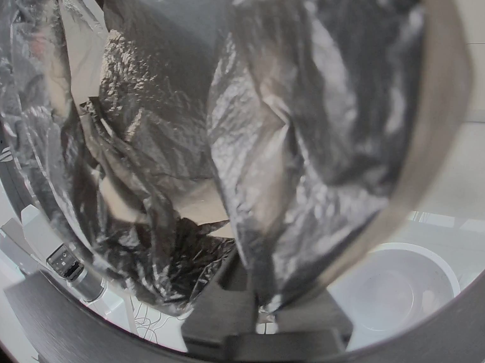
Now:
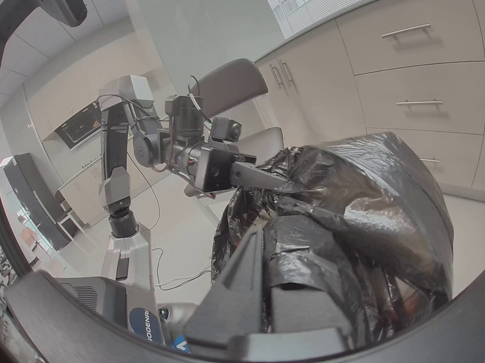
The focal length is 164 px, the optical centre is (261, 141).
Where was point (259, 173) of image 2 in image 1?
moved
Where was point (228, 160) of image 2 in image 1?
moved
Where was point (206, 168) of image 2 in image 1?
moved
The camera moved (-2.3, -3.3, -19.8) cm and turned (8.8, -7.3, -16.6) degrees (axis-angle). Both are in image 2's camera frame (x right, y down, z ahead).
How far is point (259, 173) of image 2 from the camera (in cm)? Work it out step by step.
In image 1: it moved, so can't triangulate
Depth by eye ≈ 17.8 cm
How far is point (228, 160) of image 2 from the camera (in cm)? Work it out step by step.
In image 1: it moved, so can't triangulate
Depth by eye ≈ 18.7 cm
